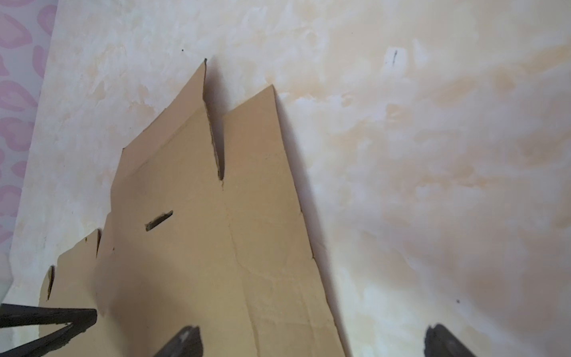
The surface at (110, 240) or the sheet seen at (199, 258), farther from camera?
the surface at (110, 240)

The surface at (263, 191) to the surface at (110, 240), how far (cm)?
20.6 cm

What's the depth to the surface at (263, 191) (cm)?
17.7 cm

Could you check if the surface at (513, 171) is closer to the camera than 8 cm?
no

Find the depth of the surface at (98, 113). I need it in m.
0.366 m

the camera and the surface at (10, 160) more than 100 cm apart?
no

